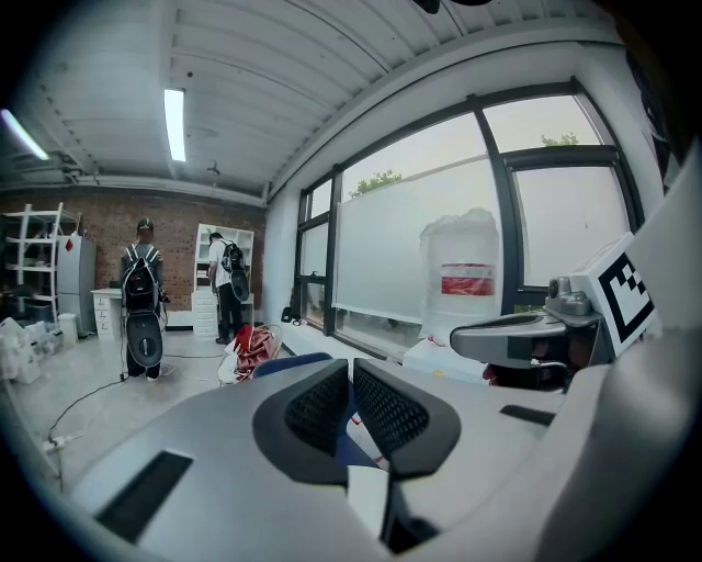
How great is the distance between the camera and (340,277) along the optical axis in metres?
2.033

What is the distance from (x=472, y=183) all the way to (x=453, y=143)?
17.78 inches

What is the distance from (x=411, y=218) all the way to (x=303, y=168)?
1875 millimetres

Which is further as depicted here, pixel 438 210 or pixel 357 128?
pixel 357 128

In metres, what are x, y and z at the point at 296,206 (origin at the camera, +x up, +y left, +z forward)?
(1.242, 0.933, 2.729)

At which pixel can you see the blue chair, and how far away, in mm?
(294, 361), 551 mm

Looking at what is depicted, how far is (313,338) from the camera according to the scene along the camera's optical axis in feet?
6.305

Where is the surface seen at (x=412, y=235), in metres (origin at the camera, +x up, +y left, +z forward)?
(0.363, -0.545, 1.364)

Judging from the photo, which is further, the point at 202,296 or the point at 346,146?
the point at 202,296

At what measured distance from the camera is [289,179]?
2.578m

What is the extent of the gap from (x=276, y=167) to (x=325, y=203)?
1.186 m

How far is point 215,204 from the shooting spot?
2.592 metres

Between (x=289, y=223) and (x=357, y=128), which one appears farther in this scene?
(x=289, y=223)

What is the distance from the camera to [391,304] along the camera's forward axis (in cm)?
151.1

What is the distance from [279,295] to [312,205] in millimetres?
1629

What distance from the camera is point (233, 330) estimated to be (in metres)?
2.314

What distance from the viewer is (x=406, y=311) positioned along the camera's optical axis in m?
1.393

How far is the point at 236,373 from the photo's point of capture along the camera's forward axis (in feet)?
2.761
